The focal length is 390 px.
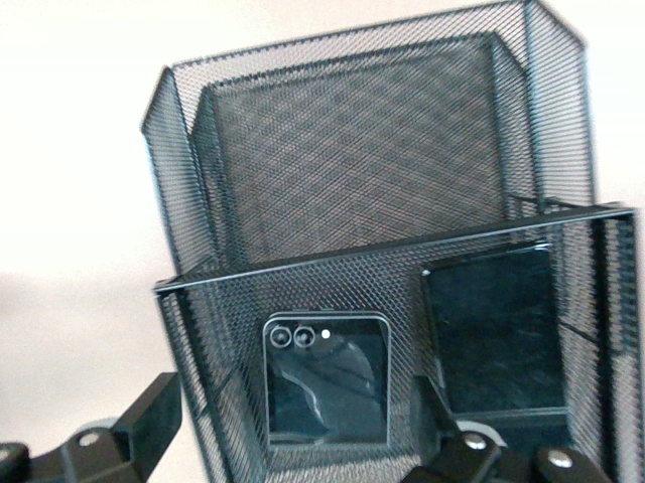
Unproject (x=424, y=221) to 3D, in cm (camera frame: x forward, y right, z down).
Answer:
(34.4, 8.8, -1.9)

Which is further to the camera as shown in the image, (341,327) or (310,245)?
(310,245)

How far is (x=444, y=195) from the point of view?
0.339 metres

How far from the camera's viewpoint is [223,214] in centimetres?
32.2

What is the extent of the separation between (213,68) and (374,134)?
14.5 cm

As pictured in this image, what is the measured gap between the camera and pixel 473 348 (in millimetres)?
218

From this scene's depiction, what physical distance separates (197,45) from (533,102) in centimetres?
26.9

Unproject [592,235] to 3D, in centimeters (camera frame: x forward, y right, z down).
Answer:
(21.4, 14.8, -0.4)

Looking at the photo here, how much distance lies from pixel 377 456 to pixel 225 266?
7.95 inches

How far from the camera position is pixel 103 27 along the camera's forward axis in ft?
1.077

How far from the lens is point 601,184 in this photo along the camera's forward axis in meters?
0.334

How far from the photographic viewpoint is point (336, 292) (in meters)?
0.221

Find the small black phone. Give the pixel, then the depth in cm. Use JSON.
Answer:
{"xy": [326, 377], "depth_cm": 22.3}

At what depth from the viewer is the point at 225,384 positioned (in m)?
0.271

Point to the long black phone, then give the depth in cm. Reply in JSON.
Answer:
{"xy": [496, 327], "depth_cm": 21.6}

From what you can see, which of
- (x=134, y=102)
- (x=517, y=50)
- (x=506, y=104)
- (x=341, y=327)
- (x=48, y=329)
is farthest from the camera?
(x=48, y=329)

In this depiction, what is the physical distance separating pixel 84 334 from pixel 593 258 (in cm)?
42.4

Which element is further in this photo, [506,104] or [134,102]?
[134,102]

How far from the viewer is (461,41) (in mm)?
316
